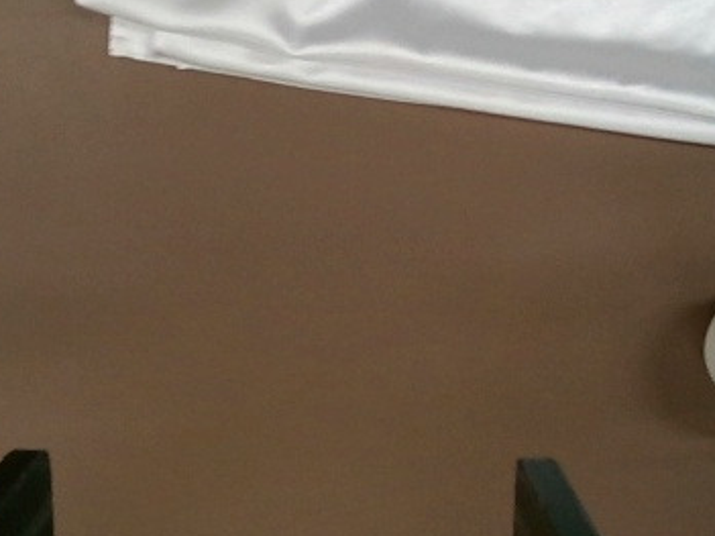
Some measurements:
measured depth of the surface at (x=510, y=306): 538 millimeters
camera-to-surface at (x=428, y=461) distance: 567 millimeters
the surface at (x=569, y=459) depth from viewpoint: 566 millimeters
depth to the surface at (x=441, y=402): 556 millimeters
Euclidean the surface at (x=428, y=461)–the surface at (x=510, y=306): 124 millimeters
